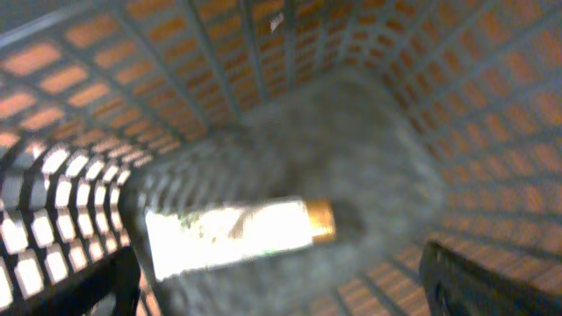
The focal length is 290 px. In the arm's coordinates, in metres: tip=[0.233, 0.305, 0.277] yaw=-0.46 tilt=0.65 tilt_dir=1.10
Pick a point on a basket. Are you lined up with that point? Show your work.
Basket: pixel (378, 96)
Spot straight below the gripper: (279, 228)
Gap right in the image: about 0.124 m
Gap up in the image: about 0.163 m
Image right, in the arm's axes = (cos(yaw), sin(yaw)) = (cos(-0.46), sin(-0.46)) = (0.896, -0.444)
Image up, in the arm's axes = (-sin(yaw), cos(yaw)) = (0.444, 0.896)
Move = gap right * image right + gap up * image up = 0.124 * (0.896, -0.444) + 0.163 * (0.444, 0.896) = (0.183, 0.091) m
Goal = tip + move = (0.233, 0.305) + (0.183, 0.091) = (0.416, 0.396) m
Distance to move = sqrt(0.183^2 + 0.091^2) = 0.204 m
Lined up (within 0.02 m)? 0.204 >= 0.02, so no
